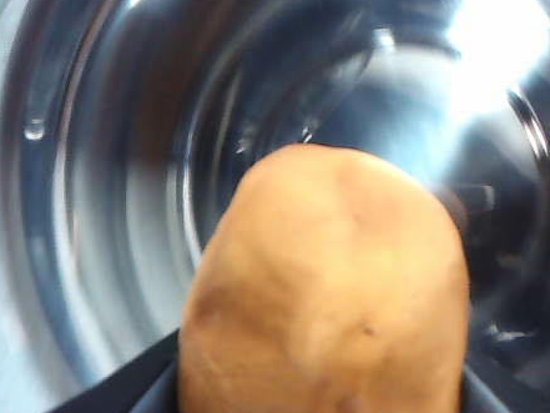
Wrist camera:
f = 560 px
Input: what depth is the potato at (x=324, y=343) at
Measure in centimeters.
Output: 8.3 cm
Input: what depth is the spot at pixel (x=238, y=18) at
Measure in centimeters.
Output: 22.9 cm
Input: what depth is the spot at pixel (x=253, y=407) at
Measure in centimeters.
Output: 8.6 cm
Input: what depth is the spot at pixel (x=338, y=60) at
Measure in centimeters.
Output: 25.5 cm
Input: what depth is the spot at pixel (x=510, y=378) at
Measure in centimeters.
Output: 10.0 cm
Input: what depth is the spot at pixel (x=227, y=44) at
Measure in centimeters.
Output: 23.4 cm
